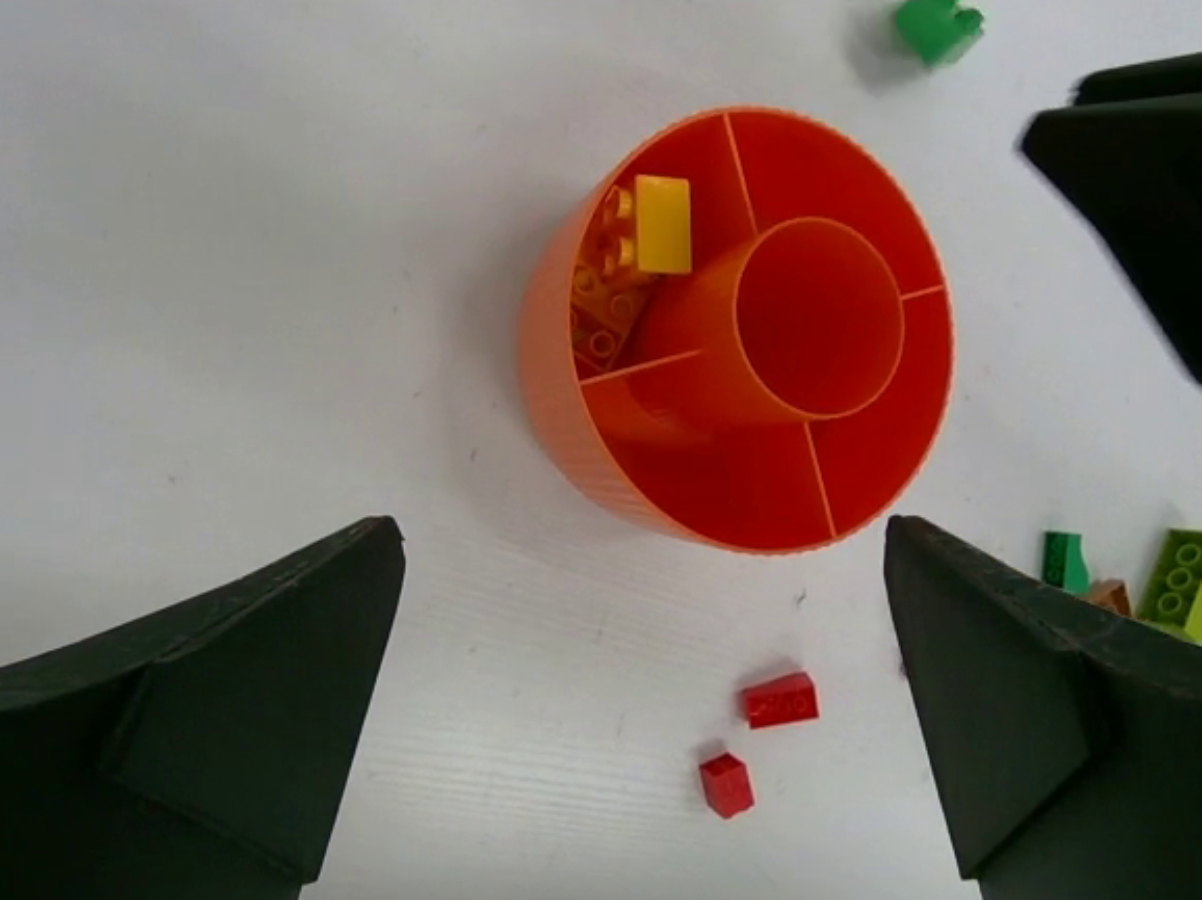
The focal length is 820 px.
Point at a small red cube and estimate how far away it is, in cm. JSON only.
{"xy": [726, 778], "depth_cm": 34.8}
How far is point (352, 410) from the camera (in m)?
0.302
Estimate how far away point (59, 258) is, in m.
0.266
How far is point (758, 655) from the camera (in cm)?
37.1
